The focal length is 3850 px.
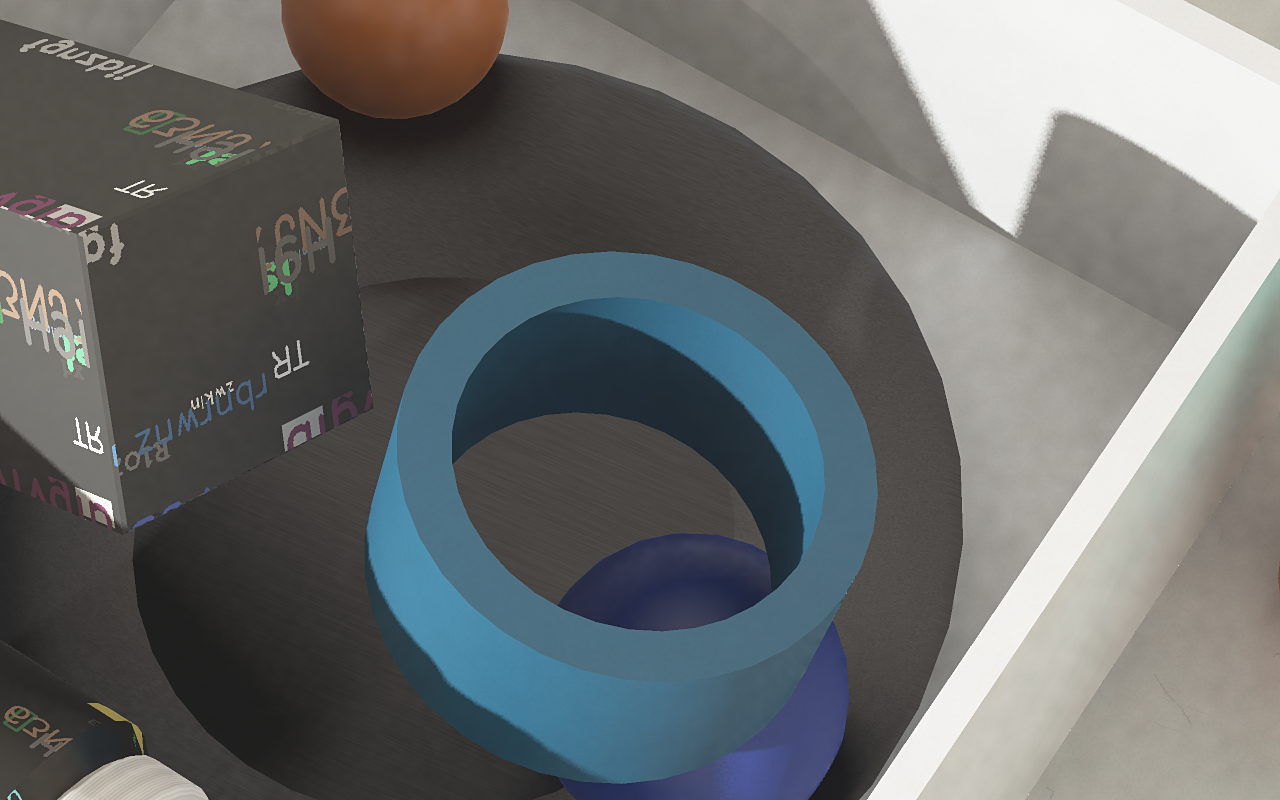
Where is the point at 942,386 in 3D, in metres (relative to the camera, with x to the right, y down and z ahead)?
(0.070, -0.003, 0.894)

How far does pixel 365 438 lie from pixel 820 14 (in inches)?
5.80

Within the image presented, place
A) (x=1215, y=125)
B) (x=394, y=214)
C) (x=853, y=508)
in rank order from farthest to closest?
(x=394, y=214) → (x=1215, y=125) → (x=853, y=508)

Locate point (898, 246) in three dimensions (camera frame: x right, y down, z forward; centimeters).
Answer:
(6.3, -3.8, 94.0)

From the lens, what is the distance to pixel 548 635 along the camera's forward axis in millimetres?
744

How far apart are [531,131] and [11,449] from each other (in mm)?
192

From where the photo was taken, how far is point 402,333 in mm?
926

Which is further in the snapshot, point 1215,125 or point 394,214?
point 394,214

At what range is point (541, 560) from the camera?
897 millimetres

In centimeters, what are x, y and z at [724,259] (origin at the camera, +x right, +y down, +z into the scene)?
(2.0, -3.4, 92.3)

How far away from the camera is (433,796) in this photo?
86.9 cm

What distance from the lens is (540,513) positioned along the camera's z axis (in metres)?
0.90

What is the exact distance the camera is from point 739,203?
92.4 centimetres

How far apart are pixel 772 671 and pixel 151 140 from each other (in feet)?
0.55

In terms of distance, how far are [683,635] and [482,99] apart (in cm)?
22.8

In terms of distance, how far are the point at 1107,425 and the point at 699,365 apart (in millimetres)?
152

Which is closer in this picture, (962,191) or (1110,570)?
(1110,570)

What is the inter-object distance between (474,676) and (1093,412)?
216 millimetres

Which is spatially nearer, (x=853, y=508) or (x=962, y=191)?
(x=853, y=508)

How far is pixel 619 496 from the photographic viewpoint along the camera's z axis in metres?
0.91

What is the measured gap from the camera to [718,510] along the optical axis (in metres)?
0.90

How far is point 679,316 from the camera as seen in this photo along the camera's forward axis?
2.593 feet

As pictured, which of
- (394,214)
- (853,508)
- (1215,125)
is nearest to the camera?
(853,508)
